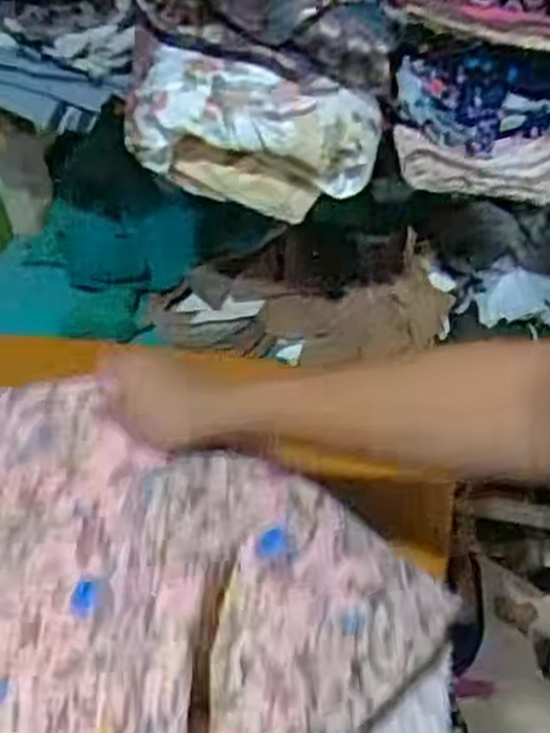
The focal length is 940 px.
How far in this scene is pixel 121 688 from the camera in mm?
543

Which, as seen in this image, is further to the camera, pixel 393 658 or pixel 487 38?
pixel 487 38

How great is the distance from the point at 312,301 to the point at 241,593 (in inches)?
19.86

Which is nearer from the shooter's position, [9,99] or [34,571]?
[34,571]

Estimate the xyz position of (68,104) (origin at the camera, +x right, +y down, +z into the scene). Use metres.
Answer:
(-0.189, -0.239, 0.888)

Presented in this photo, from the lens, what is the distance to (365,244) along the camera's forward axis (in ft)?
3.570

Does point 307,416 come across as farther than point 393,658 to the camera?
No

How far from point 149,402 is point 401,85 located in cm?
36.8

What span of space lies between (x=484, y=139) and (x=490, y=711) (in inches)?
35.37

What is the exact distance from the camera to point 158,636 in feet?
1.698

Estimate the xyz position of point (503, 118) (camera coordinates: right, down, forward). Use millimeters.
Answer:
(188, -202, 776)

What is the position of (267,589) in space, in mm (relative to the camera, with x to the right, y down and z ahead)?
(-4, 141, 582)

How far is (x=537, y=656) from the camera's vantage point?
138.8cm

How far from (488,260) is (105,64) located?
0.447 meters

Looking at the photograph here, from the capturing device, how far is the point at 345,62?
0.760 meters

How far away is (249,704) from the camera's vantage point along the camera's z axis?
543 millimetres

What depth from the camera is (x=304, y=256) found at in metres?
1.090

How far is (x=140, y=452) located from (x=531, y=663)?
38.47 inches

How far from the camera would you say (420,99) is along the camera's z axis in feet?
2.543

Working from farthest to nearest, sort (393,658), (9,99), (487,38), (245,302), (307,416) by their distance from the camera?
(245,302)
(9,99)
(487,38)
(393,658)
(307,416)

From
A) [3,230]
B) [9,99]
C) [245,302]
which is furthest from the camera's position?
[3,230]

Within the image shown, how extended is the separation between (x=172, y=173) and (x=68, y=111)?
0.434ft

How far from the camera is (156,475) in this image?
589 mm
